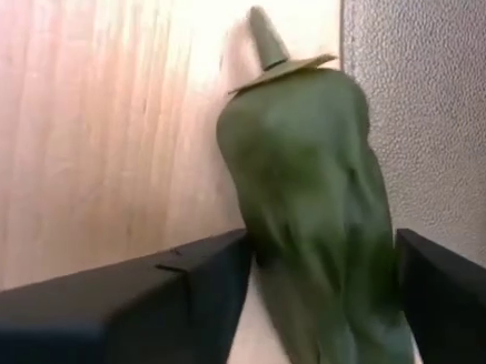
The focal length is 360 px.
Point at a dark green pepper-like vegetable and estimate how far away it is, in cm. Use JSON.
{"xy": [293, 124], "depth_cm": 8.6}
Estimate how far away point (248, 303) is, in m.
0.109
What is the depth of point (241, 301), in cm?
9.5
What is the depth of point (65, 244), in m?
0.089
